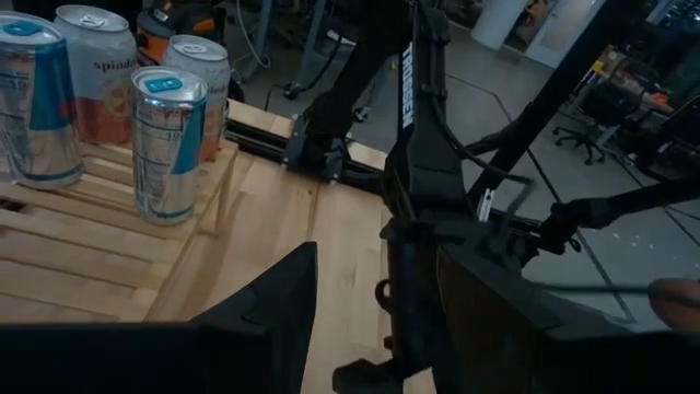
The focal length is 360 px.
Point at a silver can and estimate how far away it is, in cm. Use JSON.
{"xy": [168, 88], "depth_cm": 26.2}
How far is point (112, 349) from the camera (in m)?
0.036
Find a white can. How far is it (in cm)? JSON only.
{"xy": [195, 55], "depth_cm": 33.6}
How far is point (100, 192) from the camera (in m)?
0.331
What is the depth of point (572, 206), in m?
0.805
